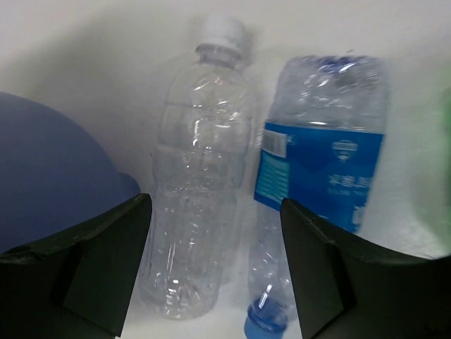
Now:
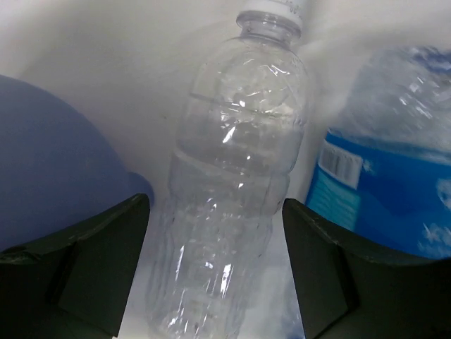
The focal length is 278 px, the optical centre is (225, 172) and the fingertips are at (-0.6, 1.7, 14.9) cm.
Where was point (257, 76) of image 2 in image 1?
[214, 88]
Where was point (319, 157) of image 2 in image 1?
[262, 142]
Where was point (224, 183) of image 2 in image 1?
[199, 168]
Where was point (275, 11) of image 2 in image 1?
[221, 43]
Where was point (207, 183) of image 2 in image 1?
[185, 169]
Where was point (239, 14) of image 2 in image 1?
[198, 46]
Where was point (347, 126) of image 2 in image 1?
[275, 115]
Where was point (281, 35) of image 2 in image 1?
[227, 59]
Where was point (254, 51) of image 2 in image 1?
[209, 71]
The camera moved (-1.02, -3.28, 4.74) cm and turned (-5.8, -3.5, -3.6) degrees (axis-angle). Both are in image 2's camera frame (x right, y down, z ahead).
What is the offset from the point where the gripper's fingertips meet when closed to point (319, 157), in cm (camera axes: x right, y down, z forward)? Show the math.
In image 1: (262, 142)
Lens distortion: small
Without the rotation = (262, 142) rotated by (5.8, 3.5, 3.6) degrees = (283, 116)
Parallax in y = 116 - 157 = -41 px
Pixels from centre = 116 - 172 = -56 px
Depth = (focal length * move down - pixels from centre * move ahead) / parallax = (278 * (-3.28) - (-56) * 4.74) / (-41) = (-911.84 - (-265.44)) / (-41) = -646.4 / (-41) = 15.8 cm
Right of the camera = (x - centre x) * depth / focal length = (319 - 225) * 15.8 / 278 = 5.3 cm
Down from the camera = (y - centre y) * depth / focal length = (157 - 172) * 15.8 / 278 = -0.9 cm
From the fingertips = (right, down, depth) - fingertips = (5.3, -0.9, 15.8) - (-0.6, 1.7, 14.9) = (5.9, -2.6, 0.9) cm
Between the fingers? no
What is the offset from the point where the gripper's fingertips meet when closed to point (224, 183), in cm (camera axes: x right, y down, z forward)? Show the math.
In image 1: (199, 168)
Lens distortion: small
Without the rotation = (199, 168) rotated by (5.8, 3.5, 3.6) degrees = (217, 139)
Parallax in y = 139 - 183 = -44 px
Pixels from centre = 139 - 172 = -33 px
Depth = (focal length * move down - pixels from centre * move ahead) / parallax = (278 * (-3.28) - (-33) * 4.74) / (-44) = (-911.84 - (-156.42)) / (-44) = -755.42 / (-44) = 17.2 cm
Right of the camera = (x - centre x) * depth / focal length = (224 - 225) * 17.2 / 278 = -0.1 cm
Down from the camera = (y - centre y) * depth / focal length = (183 - 172) * 17.2 / 278 = 0.7 cm
From the fingertips = (right, down, depth) - fingertips = (-0.1, 0.7, 17.2) - (-0.6, 1.7, 14.9) = (0.5, -1.0, 2.3) cm
Between the fingers? no
